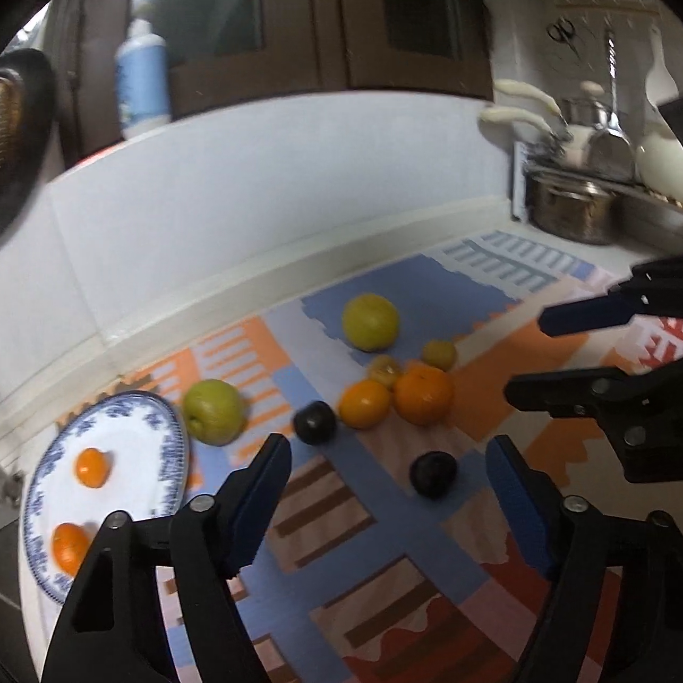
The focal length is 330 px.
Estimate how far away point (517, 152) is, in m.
0.490
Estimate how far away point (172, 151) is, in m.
0.234
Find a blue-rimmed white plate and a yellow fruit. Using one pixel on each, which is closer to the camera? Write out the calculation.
Blue-rimmed white plate: pixel (143, 412), depth: about 23.1 cm
Yellow fruit: pixel (370, 321), depth: about 26.5 cm
Compare the depths: 23.1 < 26.5
Answer: blue-rimmed white plate
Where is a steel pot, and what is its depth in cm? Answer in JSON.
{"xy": [573, 207], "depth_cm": 45.7}
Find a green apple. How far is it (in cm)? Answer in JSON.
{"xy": [213, 412], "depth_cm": 19.6}
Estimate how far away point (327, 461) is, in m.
0.203
